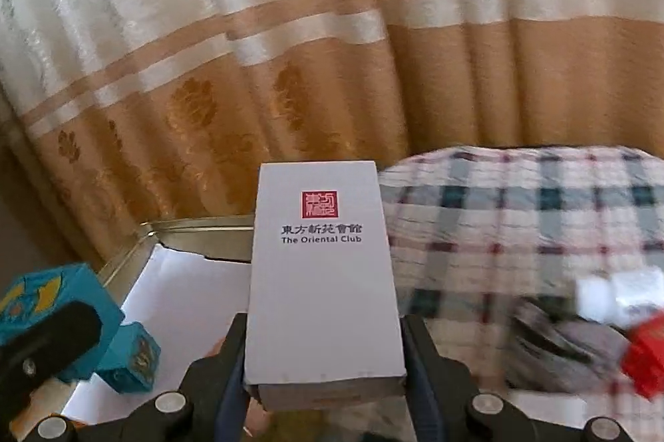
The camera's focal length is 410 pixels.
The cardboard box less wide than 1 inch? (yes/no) no
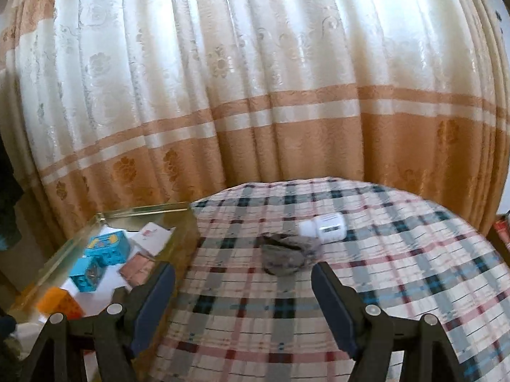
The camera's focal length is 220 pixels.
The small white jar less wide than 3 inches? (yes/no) yes
